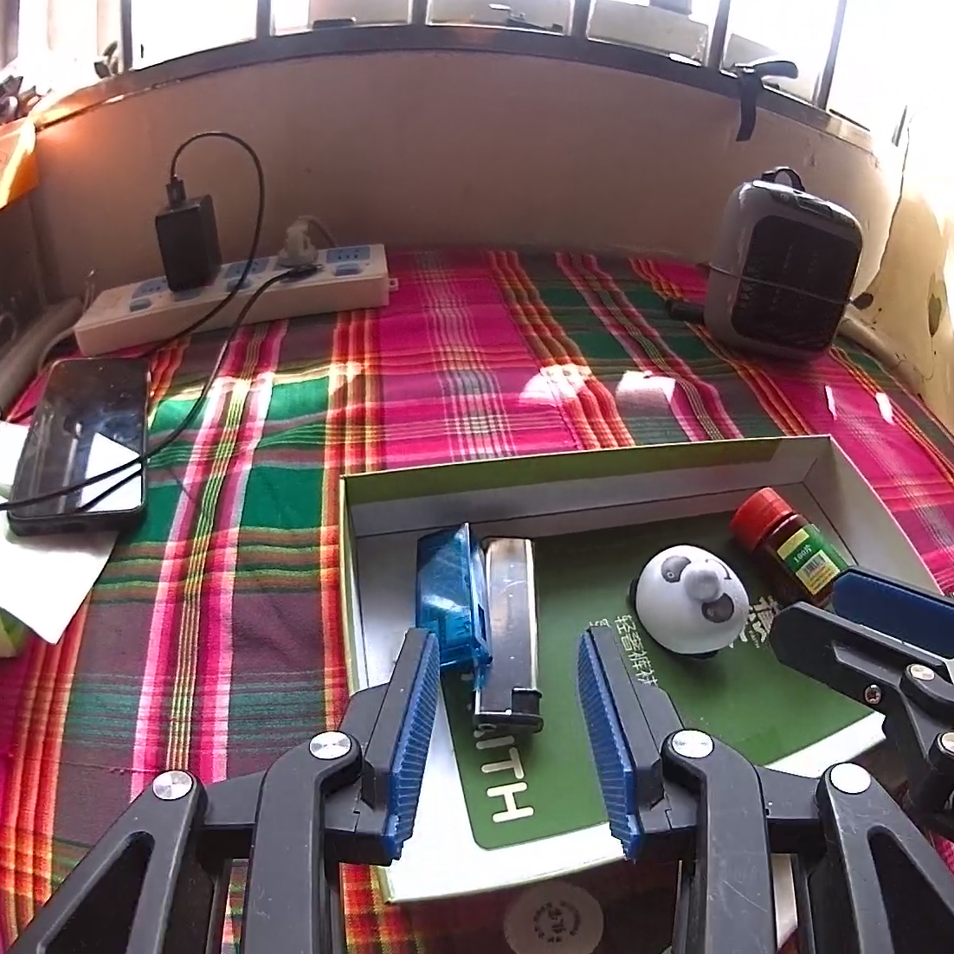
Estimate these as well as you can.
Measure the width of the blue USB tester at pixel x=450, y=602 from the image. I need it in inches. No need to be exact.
around 1 inch
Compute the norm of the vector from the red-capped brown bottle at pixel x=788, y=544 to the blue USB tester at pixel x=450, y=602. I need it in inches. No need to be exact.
around 5 inches
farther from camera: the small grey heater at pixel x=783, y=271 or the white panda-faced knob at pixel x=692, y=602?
the small grey heater
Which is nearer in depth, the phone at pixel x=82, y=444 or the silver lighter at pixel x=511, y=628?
the silver lighter
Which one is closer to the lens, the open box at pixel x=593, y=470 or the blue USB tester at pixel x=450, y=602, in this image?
the blue USB tester
